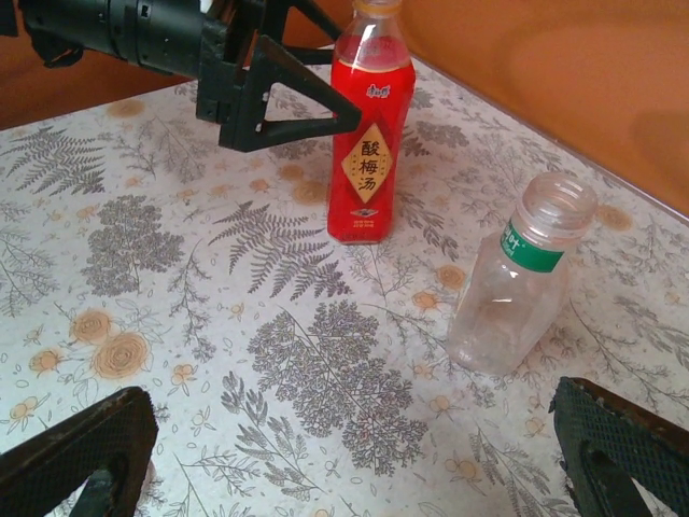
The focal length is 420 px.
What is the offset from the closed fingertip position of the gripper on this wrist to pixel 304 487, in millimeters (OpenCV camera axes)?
(-29, 113, 174)

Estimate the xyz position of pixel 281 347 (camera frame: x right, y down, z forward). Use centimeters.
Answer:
(-5.2, 6.7, 33.4)

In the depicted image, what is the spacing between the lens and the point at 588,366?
336 mm

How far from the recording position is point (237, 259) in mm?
390

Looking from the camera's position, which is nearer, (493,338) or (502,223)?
(493,338)

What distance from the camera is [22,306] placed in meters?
0.346

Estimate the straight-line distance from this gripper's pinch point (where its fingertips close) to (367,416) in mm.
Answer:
221

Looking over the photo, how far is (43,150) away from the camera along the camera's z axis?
480 mm

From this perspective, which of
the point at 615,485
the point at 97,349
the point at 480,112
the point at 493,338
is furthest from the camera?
the point at 480,112

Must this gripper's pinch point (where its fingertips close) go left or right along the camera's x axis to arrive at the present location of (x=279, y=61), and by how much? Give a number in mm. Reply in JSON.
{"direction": "left", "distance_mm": 39}

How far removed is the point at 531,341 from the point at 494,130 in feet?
1.170

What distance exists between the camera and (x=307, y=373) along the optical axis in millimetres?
321

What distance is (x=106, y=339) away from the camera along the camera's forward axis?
1.084 feet

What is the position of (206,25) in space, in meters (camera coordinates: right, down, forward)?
(-0.078, -0.132, 0.231)

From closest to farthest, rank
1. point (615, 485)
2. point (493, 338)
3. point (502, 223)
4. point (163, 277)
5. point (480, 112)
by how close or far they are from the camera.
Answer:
point (615, 485) → point (493, 338) → point (163, 277) → point (502, 223) → point (480, 112)

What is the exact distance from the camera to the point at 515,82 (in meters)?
0.600

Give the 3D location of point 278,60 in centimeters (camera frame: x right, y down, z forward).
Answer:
(-3.8, -11.2, 23.1)

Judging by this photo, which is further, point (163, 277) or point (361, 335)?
point (163, 277)

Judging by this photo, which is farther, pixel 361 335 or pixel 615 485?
pixel 361 335

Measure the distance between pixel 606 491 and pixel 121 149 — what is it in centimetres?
54.5

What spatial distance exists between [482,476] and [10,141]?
0.601 meters

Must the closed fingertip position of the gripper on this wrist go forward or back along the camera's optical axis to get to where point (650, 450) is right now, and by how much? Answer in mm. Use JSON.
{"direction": "back", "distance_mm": 30}

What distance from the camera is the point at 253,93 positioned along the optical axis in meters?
0.246

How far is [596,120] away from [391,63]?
385 mm

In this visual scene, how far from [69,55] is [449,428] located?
1.170ft

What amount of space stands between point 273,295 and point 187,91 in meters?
0.377

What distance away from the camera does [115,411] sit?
8.0cm
